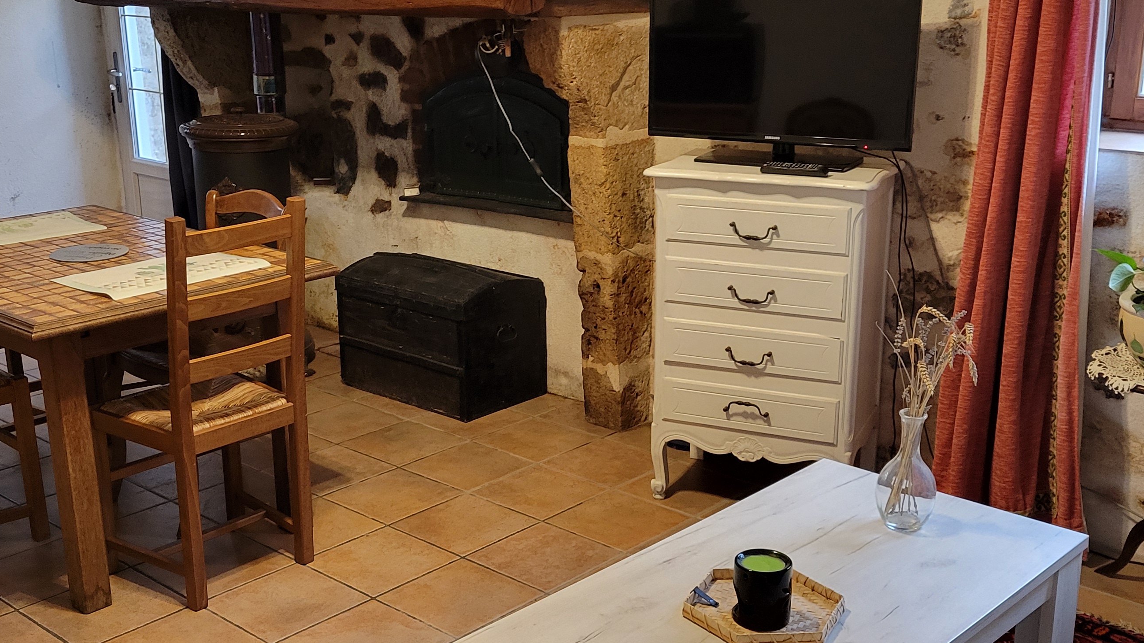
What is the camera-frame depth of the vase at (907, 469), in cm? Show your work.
Edges: (923, 415), (889, 529)
Real size across the line of sight ~ 23.7 cm
Size in the image = sqrt((923 - 889)**2 + (529 - 415)**2) = 119 px
Focal length ~ 1330 px
Distance from the camera = focal length * real size / size in the image = 1330 * 23.7 / 119 = 264.9 cm
